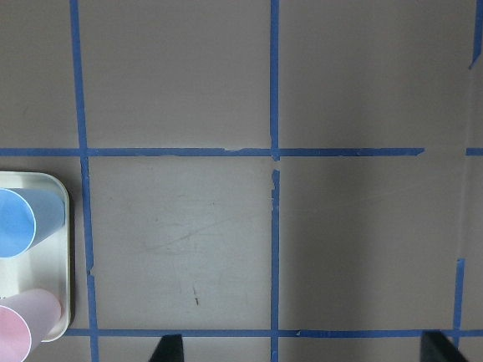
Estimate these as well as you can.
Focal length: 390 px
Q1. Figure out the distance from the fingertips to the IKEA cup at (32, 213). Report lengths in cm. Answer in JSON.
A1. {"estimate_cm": 36.3}

